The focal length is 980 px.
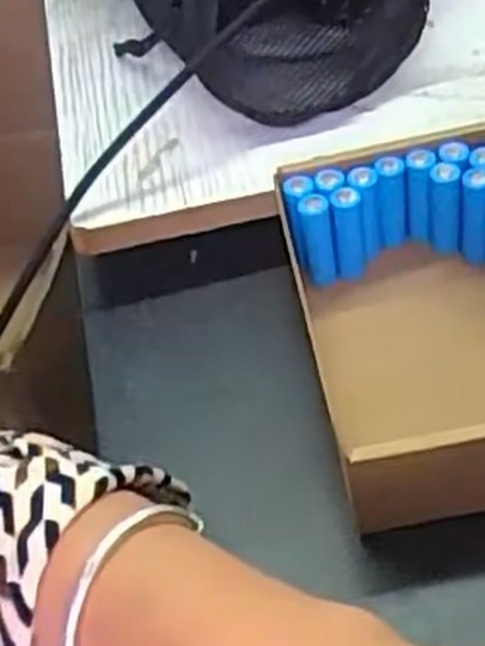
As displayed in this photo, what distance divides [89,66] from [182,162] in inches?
4.33

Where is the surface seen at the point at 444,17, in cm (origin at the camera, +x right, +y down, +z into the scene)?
(11.4, -17.2, 53.3)

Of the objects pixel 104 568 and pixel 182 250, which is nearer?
pixel 104 568

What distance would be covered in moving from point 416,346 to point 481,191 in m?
0.074

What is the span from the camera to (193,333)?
1.486 feet

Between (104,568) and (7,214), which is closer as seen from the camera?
(104,568)

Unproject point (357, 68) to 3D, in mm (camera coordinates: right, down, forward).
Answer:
(60, -132, 496)

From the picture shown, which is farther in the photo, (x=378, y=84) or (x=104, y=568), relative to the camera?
(x=378, y=84)

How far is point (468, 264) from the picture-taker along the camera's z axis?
1.494ft

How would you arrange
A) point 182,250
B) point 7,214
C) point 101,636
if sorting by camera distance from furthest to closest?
point 7,214 → point 182,250 → point 101,636

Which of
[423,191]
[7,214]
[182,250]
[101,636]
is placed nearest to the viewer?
[101,636]

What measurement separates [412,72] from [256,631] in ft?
1.086

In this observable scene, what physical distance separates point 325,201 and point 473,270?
3.18 inches

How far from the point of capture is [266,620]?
0.254 m

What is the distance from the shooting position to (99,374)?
0.451 m

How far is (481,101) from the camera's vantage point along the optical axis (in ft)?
1.581

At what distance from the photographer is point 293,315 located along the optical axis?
1.448 ft

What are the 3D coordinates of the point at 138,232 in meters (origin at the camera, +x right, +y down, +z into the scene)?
(-0.048, -0.043, 0.456)

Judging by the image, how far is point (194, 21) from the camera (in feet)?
1.627

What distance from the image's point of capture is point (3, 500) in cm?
31.5

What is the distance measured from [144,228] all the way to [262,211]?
0.183 feet

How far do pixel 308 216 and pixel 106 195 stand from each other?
0.324ft

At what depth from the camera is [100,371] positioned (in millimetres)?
451
